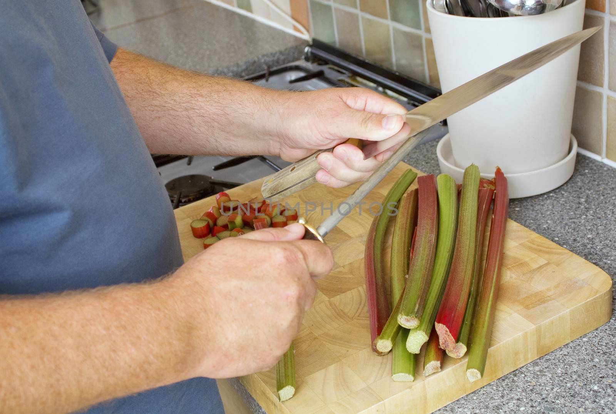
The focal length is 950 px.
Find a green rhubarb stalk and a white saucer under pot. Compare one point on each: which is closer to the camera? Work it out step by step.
Green rhubarb stalk: pixel (488, 284), depth ≈ 97.8 cm
White saucer under pot: pixel (517, 179), depth ≈ 115.3 cm
Compare the depths: 97.8 < 115.3
Closer: green rhubarb stalk
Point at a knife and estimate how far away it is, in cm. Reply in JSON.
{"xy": [429, 113], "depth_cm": 94.2}
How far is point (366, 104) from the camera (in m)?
1.03
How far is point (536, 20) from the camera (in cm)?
102.2
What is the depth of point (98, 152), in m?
0.87
